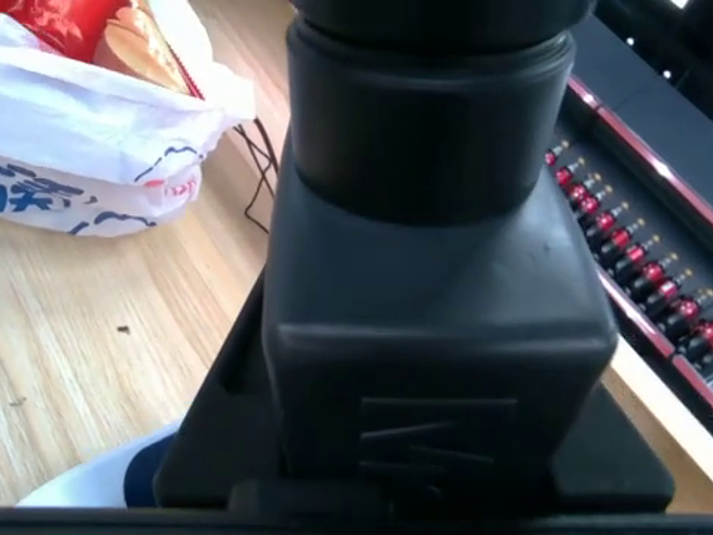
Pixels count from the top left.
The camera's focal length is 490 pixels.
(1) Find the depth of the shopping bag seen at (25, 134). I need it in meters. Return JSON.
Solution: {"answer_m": 0.165}
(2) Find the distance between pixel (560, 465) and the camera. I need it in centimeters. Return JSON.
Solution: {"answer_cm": 6.7}
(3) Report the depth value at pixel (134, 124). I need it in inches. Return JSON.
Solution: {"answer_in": 7.8}
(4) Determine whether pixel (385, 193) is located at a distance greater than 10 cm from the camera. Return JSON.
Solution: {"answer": false}
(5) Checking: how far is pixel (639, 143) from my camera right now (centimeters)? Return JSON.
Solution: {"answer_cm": 160.9}
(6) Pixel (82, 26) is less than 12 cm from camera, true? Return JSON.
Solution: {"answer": false}
